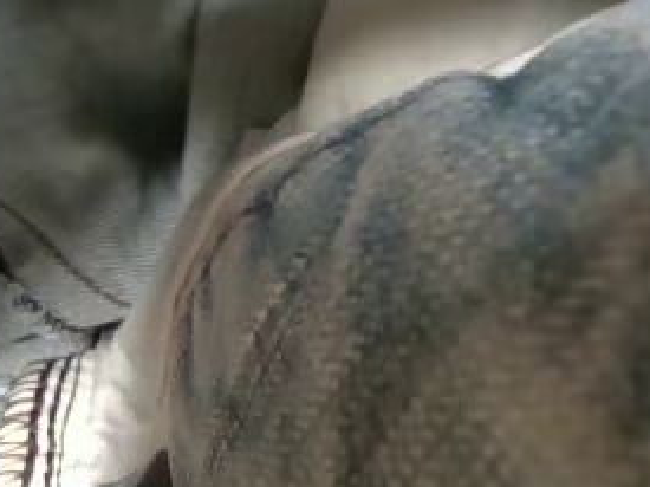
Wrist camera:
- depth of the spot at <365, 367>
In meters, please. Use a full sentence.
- The camera is separated from the spot at <365, 367> by 0.067 m.
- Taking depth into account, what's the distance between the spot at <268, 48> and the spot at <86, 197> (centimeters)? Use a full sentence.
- Taking depth into account, the spot at <268, 48> and the spot at <86, 197> are 4.3 cm apart.
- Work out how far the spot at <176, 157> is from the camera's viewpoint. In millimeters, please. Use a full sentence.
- Relative to the camera, the spot at <176, 157> sits at a depth of 140 mm.
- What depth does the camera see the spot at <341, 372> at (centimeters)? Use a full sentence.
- The range from the camera to the spot at <341, 372> is 6.8 cm.
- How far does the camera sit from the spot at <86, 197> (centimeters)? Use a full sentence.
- The spot at <86, 197> has a depth from the camera of 13.9 cm.
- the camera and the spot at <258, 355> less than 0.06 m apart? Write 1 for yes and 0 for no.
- 0
